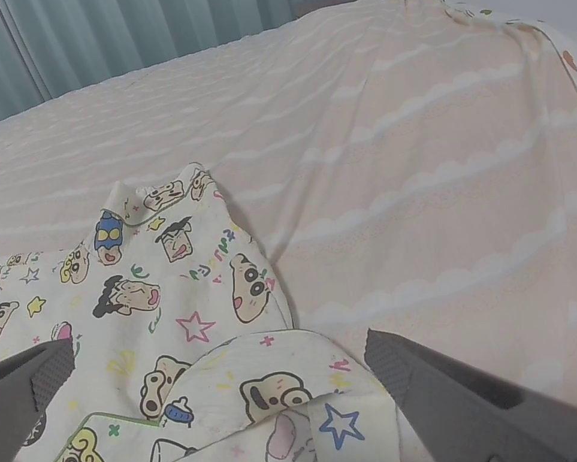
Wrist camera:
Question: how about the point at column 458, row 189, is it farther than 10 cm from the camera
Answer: Yes

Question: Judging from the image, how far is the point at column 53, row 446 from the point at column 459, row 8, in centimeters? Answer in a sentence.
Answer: As the crow flies, the point at column 53, row 446 to the point at column 459, row 8 is 69.2 cm.

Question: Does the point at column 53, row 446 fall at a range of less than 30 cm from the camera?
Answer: Yes

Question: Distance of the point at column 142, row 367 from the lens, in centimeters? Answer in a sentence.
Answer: The z-distance from the camera to the point at column 142, row 367 is 19.4 cm.

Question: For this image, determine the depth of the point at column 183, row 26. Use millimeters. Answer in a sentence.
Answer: Along the camera's viewing axis, the point at column 183, row 26 is 1167 mm out.

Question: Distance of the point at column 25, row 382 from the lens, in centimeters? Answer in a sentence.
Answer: In camera coordinates, the point at column 25, row 382 has a depth of 5.5 cm.

